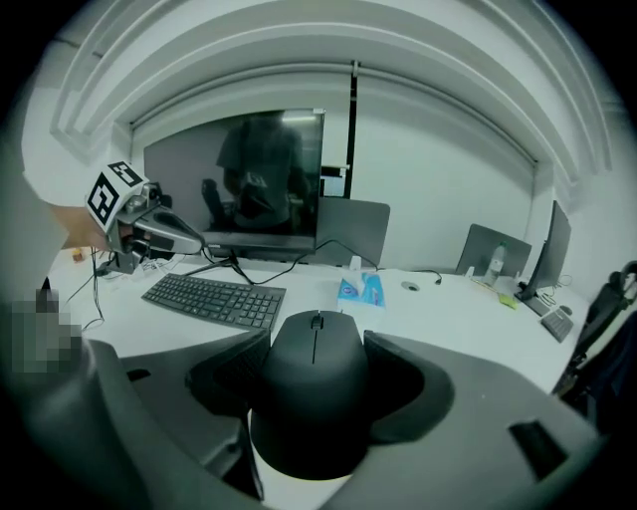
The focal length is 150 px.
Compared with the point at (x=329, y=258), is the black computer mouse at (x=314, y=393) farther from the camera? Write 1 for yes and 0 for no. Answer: 0
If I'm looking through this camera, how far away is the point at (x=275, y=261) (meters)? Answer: About 0.580 m.
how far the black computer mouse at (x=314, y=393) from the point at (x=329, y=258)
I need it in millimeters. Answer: Around 485 mm.
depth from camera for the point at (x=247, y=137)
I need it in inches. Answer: About 11.3 in.
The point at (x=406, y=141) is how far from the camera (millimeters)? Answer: Close to 591 mm.
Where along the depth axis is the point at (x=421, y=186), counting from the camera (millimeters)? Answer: Approximately 666 mm.
